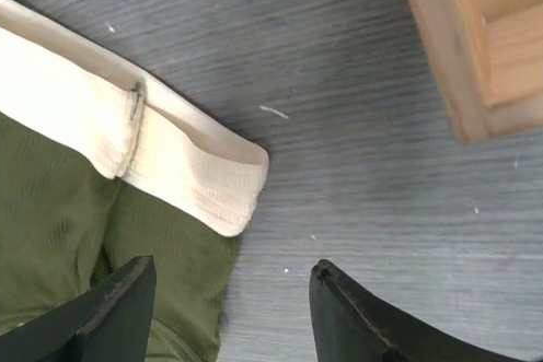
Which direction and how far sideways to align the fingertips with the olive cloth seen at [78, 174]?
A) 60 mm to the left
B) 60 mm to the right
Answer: A) 60 mm to the left
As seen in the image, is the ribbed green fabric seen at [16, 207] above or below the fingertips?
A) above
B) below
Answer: A) above
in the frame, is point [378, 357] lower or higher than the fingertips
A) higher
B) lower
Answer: B) lower
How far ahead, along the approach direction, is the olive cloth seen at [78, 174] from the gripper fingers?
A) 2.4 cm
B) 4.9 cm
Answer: B) 4.9 cm
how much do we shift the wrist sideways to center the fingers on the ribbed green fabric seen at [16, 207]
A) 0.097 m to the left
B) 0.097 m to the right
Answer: A) 0.097 m to the left
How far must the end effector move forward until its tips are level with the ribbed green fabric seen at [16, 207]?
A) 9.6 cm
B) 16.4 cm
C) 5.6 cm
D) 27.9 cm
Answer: C) 5.6 cm
